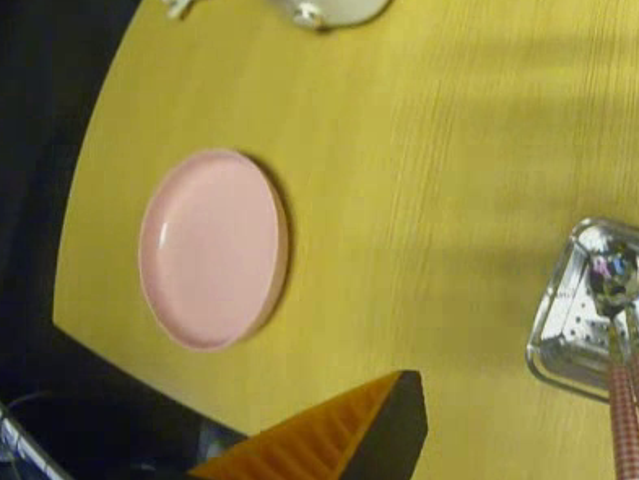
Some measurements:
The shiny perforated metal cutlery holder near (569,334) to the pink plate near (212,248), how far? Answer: 36.2 centimeters
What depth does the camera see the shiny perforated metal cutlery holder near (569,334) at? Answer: 30.5 centimeters
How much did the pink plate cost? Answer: Can't tell from the photo.
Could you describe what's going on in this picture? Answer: A wooden table is seen from above, with an empty pink dish on the left and a shiny metal container with holes on the right, holding some utensil-like items. An orange, ridged gripper finger with a dark part pokes in from the bottom, and part of a pale object shows at the top edge. The area beyond the table is dark.
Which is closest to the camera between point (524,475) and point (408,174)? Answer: point (524,475)
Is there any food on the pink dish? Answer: No, it's empty.
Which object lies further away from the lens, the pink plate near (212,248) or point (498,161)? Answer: the pink plate near (212,248)
